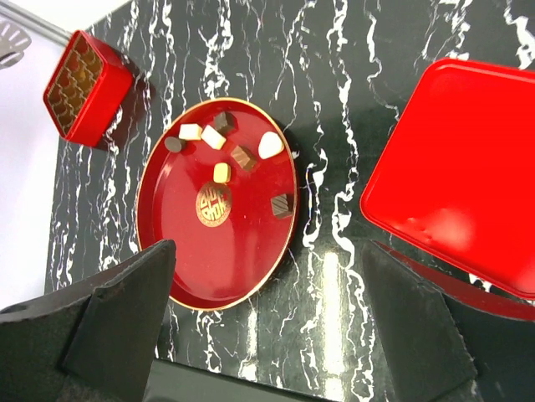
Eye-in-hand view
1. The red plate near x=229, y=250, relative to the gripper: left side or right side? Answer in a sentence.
For alignment with the red plate near x=229, y=250, the direction of travel is left.
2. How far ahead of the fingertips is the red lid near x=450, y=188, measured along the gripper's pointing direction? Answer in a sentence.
For the fingertips to be even with the red lid near x=450, y=188, the arm must advance 13.9 cm.
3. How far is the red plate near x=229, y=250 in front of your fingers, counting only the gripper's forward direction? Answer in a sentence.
Moving straight along its axis, the tool tip reaches the level of the red plate near x=229, y=250 after 16.6 cm.
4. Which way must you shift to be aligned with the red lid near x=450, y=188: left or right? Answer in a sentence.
In this image, the red lid near x=450, y=188 sits on the gripper's right.
